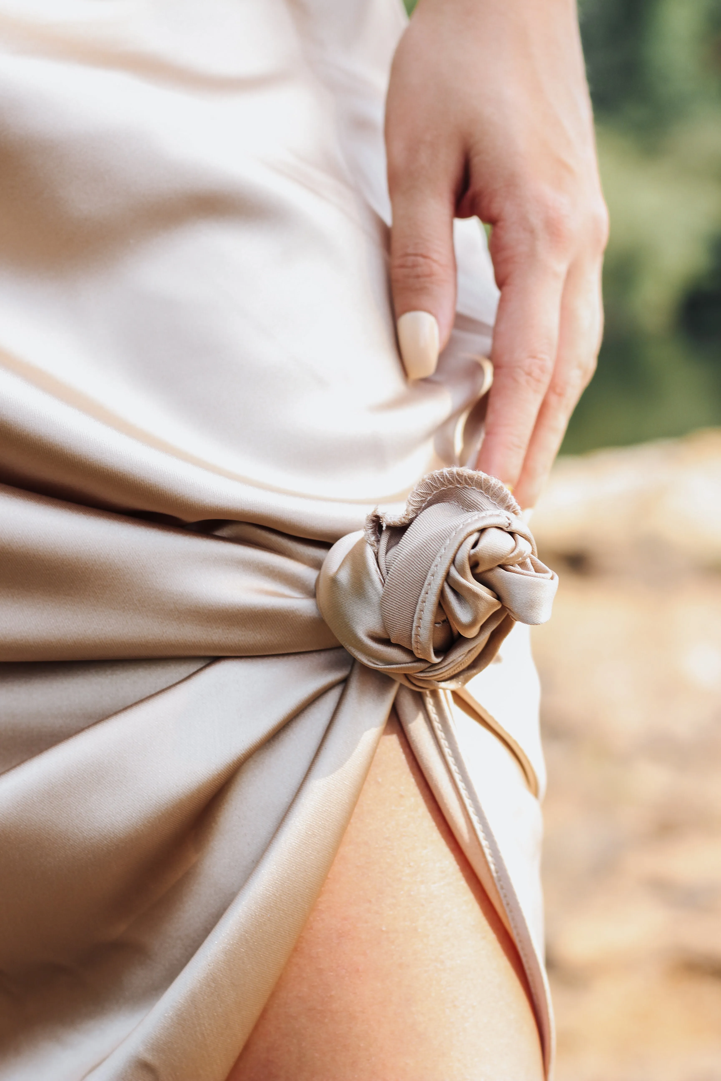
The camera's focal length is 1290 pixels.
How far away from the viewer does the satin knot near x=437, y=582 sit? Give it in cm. ~41.1 cm
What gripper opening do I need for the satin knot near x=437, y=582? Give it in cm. ~7.2 cm
